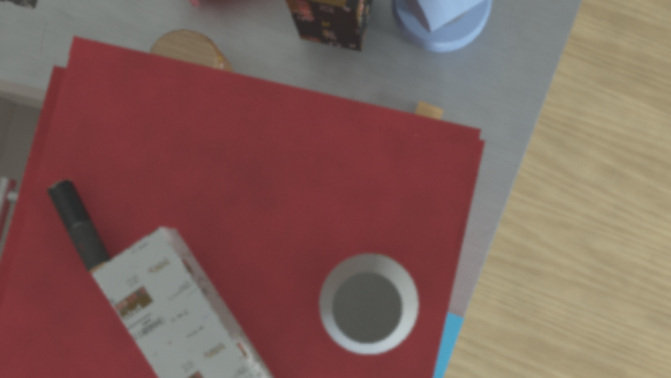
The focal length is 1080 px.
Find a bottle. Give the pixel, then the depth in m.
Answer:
[368,304], 0.459 m

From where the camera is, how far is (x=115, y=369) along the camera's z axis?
59.1cm

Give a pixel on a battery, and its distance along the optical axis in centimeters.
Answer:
(78, 224), 58.3 centimeters

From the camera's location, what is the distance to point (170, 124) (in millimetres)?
598

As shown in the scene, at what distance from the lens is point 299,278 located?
1.935 ft

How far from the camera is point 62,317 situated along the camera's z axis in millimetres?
594

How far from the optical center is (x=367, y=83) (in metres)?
1.186

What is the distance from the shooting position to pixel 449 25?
115.0cm

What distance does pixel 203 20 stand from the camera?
119.8 cm

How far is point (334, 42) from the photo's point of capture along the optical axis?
1.169 meters

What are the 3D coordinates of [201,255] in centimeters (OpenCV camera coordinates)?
(-7.2, 3.6, 59.3)
